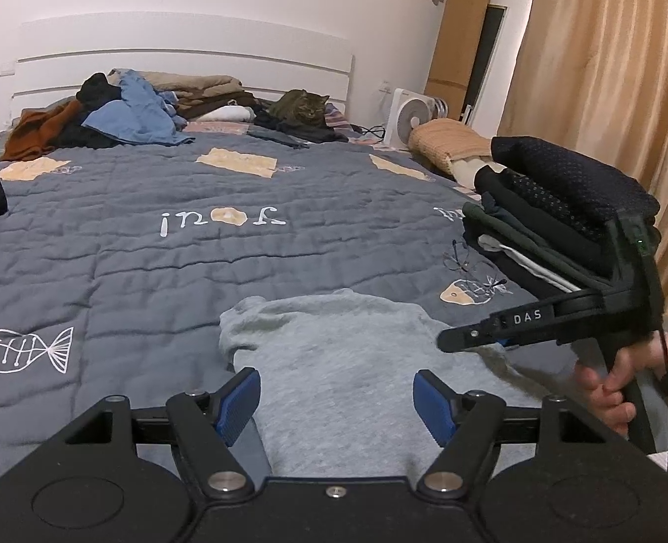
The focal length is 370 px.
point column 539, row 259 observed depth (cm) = 54
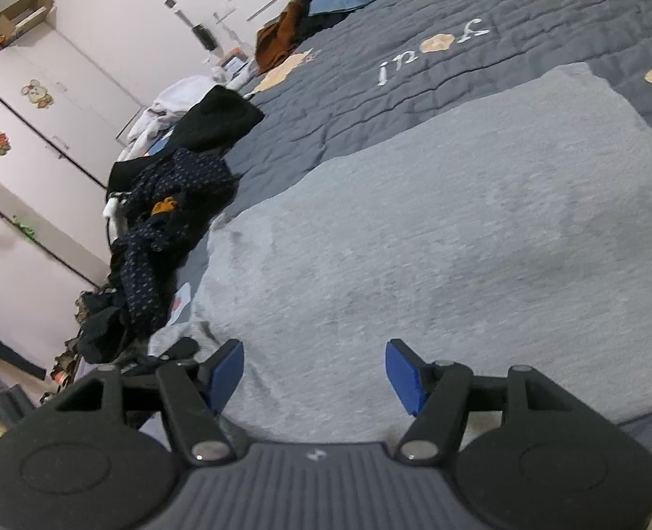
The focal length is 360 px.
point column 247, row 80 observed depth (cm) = 107
